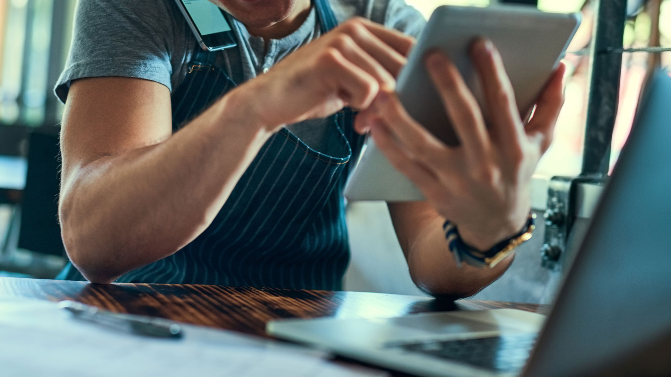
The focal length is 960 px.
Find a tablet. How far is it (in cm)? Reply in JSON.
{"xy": [455, 37], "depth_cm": 83.9}
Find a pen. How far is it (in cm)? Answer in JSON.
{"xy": [122, 321], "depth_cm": 79.8}
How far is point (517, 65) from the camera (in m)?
0.914
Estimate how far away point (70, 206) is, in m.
1.094
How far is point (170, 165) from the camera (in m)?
1.017
